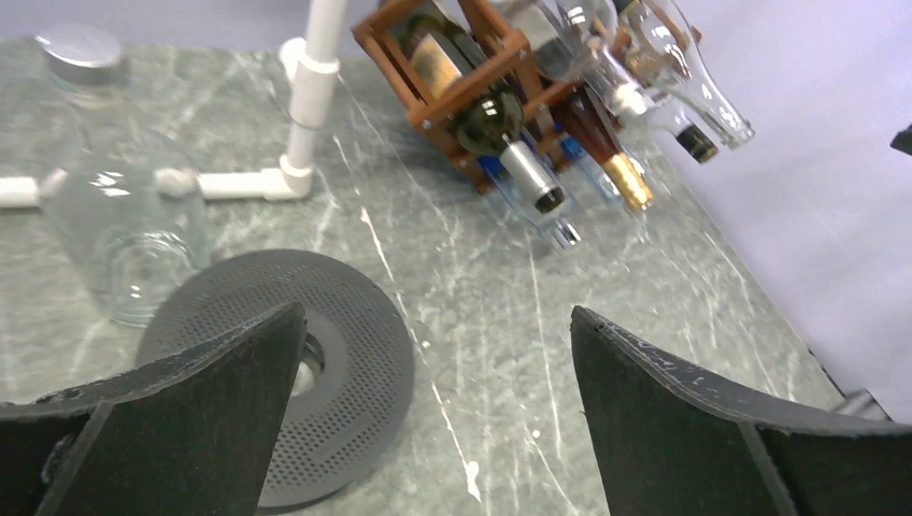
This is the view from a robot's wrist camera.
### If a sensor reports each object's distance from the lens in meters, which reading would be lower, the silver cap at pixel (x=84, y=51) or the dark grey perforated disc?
the silver cap

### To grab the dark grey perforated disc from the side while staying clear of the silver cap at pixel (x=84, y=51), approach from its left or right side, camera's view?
right

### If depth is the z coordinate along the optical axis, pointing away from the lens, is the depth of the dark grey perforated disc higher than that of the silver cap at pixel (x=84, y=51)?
yes

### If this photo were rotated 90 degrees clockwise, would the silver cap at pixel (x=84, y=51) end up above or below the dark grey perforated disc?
above

